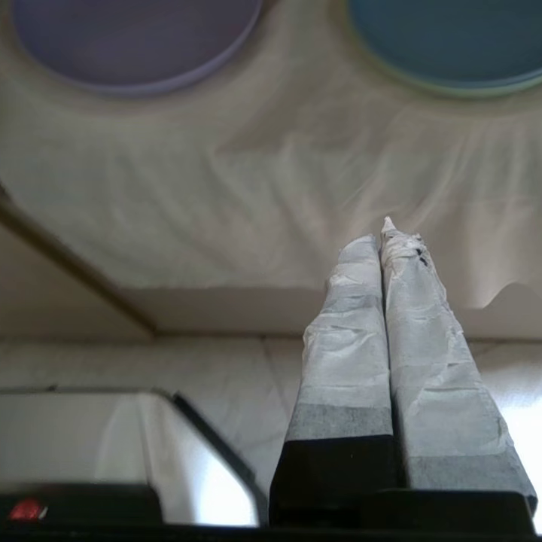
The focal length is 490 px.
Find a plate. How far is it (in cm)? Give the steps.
Position in the image: (135, 41)
Edge pixels: (25, 48), (239, 48)
Size in the image = 239 - 25 = 214 px
Physical size ≈ 16.1 cm
Distance from the camera = focal length * physical size / size in the image = 490 * 16.1 / 214 = 36.9 cm
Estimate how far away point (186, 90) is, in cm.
36.5
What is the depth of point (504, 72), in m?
0.333
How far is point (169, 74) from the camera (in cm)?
36.9
